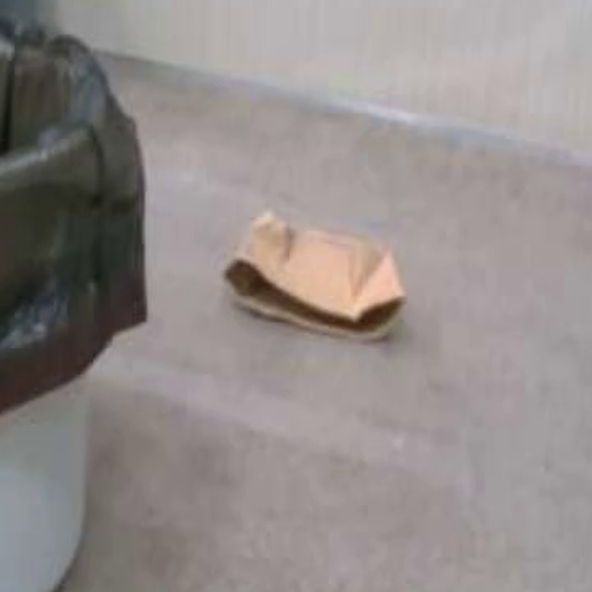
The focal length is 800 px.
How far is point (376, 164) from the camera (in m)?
1.255
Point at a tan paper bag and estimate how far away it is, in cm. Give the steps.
Location: (329, 283)
Edges: (235, 255), (403, 303)
Size in pixels = √((403 - 235)² + (303 - 255)²) = 175 px
True size ≈ 18.7 cm
Depth = focal length × true size / size in pixels = 800 × 18.7 / 175 = 85.5 cm
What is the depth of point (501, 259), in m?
1.036
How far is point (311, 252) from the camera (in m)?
0.905
